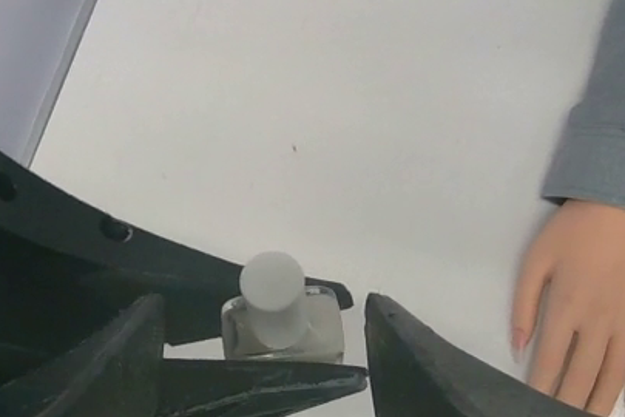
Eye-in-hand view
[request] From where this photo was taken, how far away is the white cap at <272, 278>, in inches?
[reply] 5.8 inches
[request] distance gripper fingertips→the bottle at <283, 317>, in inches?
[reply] 0.4 inches
